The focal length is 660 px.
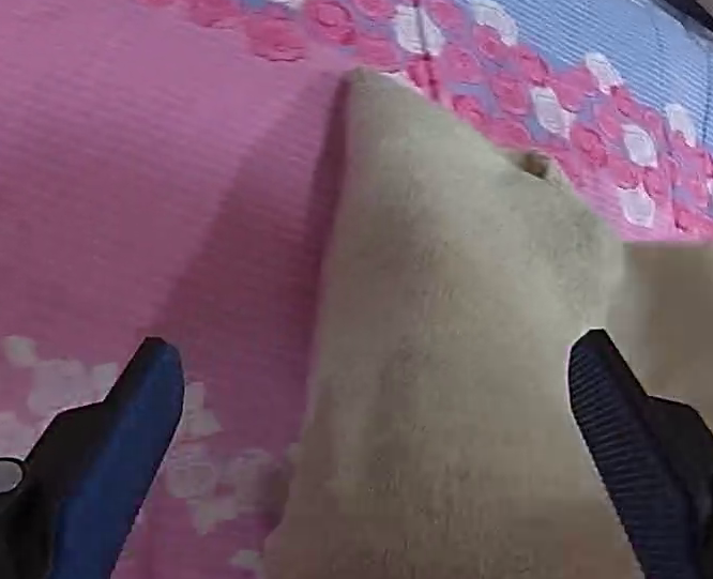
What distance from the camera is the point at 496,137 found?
0.377 m

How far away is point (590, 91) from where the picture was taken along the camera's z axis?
43.3cm

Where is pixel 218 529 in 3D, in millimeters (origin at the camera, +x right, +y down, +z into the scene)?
(-52, 93, 238)

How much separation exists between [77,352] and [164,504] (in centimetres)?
6.6

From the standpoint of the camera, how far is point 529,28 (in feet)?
1.388

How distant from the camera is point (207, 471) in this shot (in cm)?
24.5

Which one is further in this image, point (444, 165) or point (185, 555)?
point (444, 165)

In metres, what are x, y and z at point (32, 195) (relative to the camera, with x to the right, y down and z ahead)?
(-0.131, -0.034, 0.242)

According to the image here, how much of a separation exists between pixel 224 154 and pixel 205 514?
0.517ft

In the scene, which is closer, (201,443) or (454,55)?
(201,443)

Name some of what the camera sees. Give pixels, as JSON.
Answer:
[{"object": "small beige knit sweater", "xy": [461, 435]}]

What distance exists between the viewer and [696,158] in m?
0.469

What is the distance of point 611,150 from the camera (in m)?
0.422

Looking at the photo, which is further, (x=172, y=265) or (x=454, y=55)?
(x=454, y=55)

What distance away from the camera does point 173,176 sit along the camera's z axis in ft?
0.910

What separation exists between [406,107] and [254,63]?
80 millimetres

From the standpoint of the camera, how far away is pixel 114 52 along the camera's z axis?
0.276 metres

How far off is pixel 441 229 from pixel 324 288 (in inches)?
2.09
